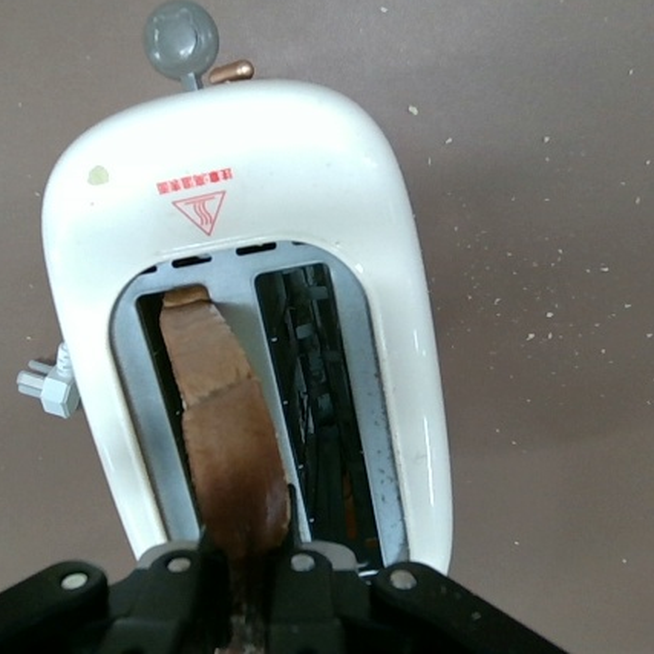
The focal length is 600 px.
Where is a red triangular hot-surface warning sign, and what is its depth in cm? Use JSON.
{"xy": [201, 209], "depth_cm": 18.9}
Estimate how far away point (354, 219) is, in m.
0.19
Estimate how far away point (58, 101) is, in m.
0.34
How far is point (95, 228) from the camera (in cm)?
18.9
